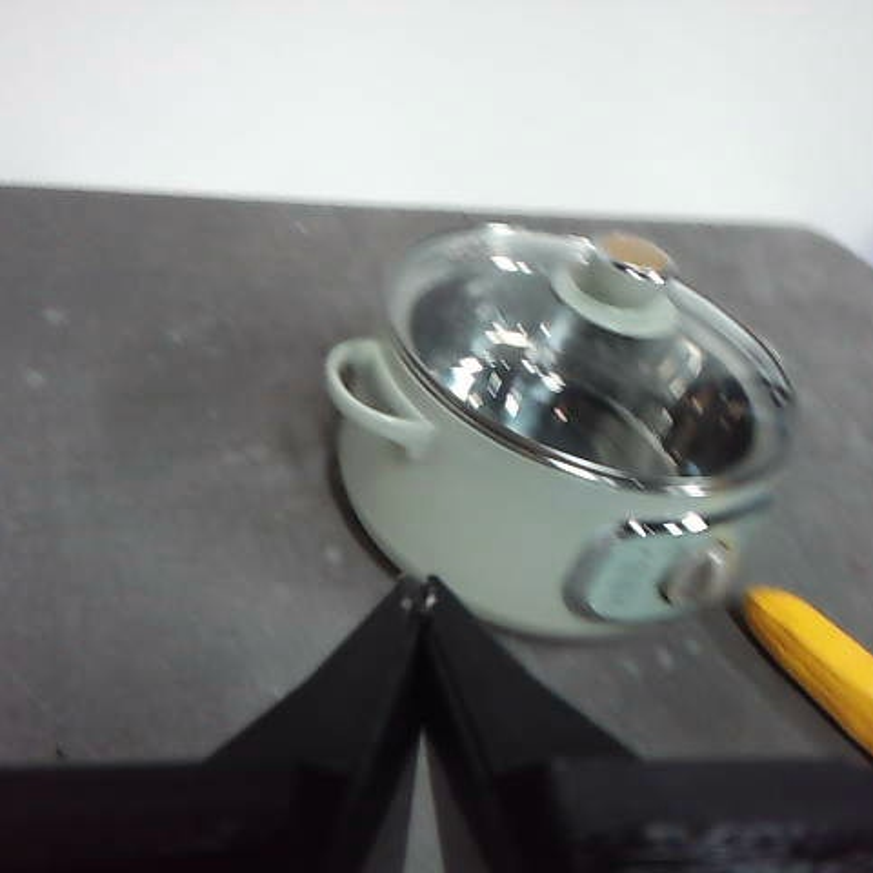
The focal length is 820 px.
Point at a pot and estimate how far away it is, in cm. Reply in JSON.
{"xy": [564, 431], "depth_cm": 56.6}
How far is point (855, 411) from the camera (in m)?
0.76
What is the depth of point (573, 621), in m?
0.43
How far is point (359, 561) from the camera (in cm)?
48.0
